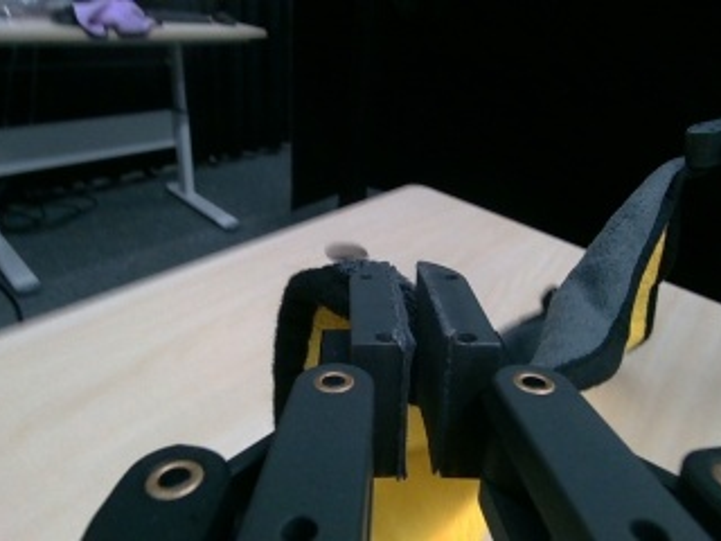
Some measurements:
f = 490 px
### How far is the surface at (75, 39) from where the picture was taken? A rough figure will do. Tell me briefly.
Roughly 1.5 m from the viewpoint.

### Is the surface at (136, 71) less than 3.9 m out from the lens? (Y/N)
Y.

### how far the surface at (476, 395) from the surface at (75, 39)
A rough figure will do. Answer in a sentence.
My estimate is 1.9 m.

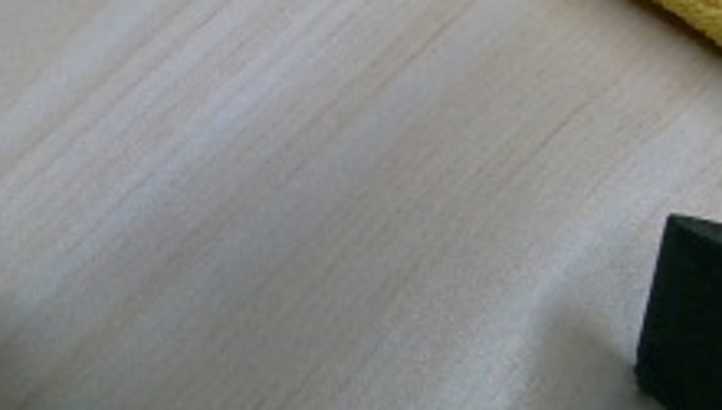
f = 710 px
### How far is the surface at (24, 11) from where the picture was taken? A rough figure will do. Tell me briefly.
Roughly 0.1 m from the viewpoint.

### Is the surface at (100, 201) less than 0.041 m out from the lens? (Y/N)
N.

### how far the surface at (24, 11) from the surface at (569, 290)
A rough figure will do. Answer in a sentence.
My estimate is 0.1 m.

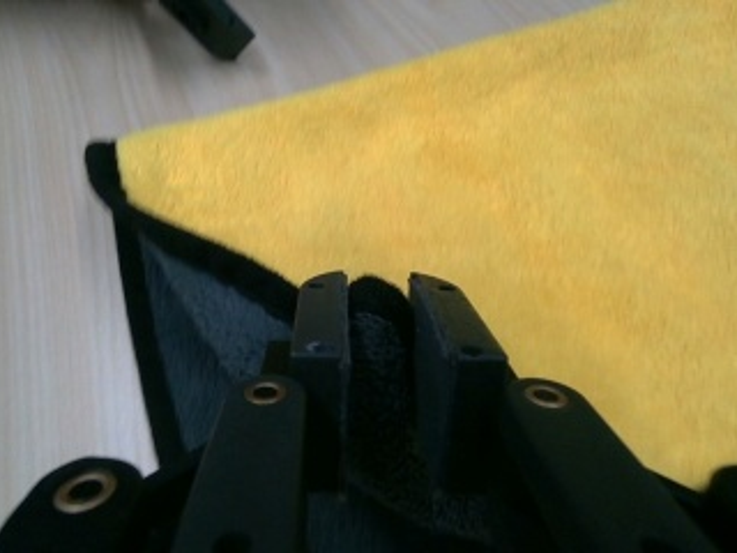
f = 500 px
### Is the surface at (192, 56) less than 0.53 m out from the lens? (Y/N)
Y.

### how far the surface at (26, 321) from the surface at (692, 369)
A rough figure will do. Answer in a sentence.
My estimate is 0.2 m.

